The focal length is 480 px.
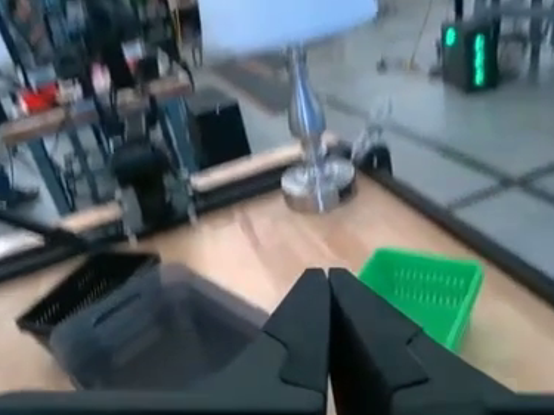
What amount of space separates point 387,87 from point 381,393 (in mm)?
4005

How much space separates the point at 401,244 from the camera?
2.065ft

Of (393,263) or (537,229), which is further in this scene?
(537,229)

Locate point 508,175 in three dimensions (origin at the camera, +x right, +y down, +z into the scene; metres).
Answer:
(1.119, -0.157, 2.292)

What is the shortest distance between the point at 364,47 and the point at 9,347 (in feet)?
15.96

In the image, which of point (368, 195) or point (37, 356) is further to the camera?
point (368, 195)

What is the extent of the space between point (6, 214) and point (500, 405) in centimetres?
83.3

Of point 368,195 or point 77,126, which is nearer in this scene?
point 368,195

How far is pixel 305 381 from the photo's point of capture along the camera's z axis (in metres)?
0.06

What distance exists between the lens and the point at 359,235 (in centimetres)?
67.2

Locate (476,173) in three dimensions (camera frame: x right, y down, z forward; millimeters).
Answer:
(998, -171, 2382)

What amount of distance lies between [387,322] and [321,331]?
0.01 m

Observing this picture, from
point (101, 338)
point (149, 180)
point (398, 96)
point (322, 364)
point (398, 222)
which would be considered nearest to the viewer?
point (322, 364)

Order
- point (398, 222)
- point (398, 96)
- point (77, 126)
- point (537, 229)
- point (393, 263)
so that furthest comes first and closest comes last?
1. point (398, 96)
2. point (537, 229)
3. point (77, 126)
4. point (398, 222)
5. point (393, 263)

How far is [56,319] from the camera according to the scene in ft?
2.00

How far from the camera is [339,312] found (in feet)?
0.28

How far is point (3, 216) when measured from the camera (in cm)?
74.4

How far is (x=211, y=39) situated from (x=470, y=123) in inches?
104.49

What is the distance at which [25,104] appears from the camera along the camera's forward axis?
1606 millimetres

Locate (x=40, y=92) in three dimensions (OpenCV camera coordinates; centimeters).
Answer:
(-79.8, -38.9, 161.6)

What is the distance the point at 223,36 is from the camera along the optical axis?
2.040 feet

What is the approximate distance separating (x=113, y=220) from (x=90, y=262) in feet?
0.55

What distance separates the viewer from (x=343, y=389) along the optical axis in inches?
3.40
